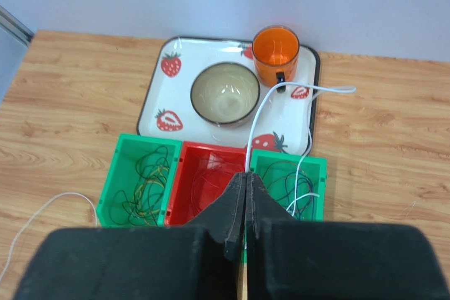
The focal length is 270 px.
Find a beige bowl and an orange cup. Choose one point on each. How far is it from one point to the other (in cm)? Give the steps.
Beige bowl: pixel (225, 93), depth ≈ 55.0 cm
Orange cup: pixel (275, 47), depth ≈ 53.0 cm
Offset in the image plane ≈ 13.4 cm
Depth offset = 55.0 − 53.0 = 2.0 cm
Distance = √(offset in the image plane² + depth offset²) = √(13.4² + 2.0²) = 13.5 cm
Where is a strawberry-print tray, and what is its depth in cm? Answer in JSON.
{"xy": [151, 93], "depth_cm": 57.7}
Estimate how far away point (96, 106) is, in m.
0.599
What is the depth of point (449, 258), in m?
0.433
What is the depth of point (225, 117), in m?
0.541
